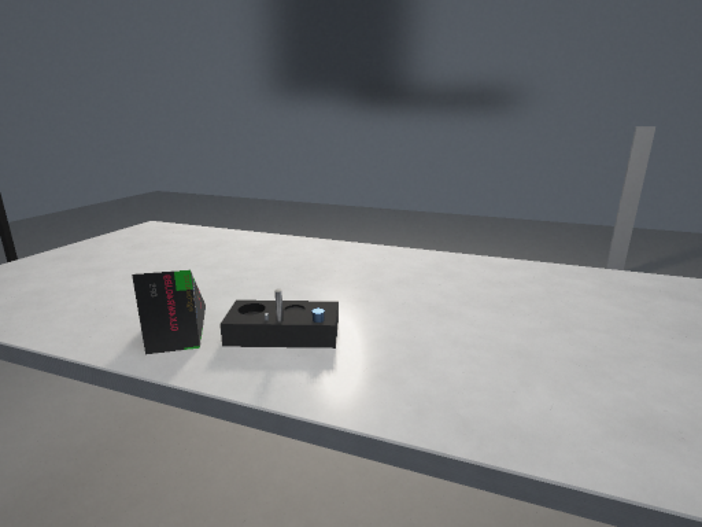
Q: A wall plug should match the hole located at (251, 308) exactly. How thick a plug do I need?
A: 3.7 cm
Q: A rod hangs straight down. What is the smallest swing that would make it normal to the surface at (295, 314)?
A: 4 degrees
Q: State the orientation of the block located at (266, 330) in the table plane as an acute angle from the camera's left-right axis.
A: 1 degree
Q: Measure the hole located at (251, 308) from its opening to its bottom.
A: 1.3 cm
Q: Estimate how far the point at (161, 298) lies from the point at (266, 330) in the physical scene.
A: 13.3 cm
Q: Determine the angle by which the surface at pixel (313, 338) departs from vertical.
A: 0 degrees
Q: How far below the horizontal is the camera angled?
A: 19 degrees
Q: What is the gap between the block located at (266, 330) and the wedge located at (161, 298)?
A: 2.8 cm
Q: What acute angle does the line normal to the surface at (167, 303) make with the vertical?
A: 90 degrees
